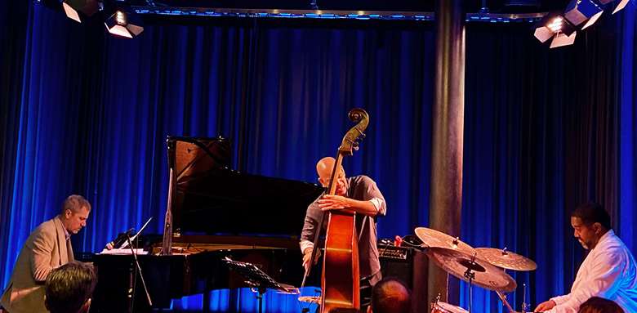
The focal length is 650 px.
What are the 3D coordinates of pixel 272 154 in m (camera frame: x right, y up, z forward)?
(-0.59, 0.02, 8.28)

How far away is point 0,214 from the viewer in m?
6.38

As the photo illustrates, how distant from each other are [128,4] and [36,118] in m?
1.68

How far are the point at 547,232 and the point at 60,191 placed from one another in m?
5.90

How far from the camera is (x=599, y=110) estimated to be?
635cm

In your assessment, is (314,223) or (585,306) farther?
(314,223)

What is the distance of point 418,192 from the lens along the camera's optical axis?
8094mm

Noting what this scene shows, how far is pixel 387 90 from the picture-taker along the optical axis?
830 centimetres

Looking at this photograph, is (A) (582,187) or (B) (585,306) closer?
(B) (585,306)

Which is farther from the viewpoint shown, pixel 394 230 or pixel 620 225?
pixel 394 230

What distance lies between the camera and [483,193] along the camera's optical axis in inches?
319

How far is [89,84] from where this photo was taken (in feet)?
27.3

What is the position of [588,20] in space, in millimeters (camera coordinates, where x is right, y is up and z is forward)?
(2520, 1273, 6027)

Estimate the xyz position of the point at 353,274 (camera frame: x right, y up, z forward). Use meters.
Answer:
(0.19, -0.65, 3.53)

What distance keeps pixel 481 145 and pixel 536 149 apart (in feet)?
2.18

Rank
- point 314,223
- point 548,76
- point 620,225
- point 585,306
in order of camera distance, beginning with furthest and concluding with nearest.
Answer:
point 548,76 → point 620,225 → point 314,223 → point 585,306

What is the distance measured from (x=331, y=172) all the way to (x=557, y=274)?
4477 mm

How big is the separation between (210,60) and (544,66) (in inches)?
167

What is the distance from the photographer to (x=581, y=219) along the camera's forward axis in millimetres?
4379

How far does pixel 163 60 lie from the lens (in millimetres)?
8453

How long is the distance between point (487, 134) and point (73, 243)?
536 centimetres

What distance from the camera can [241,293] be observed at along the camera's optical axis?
26.4ft

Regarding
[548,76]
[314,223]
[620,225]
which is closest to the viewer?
[314,223]
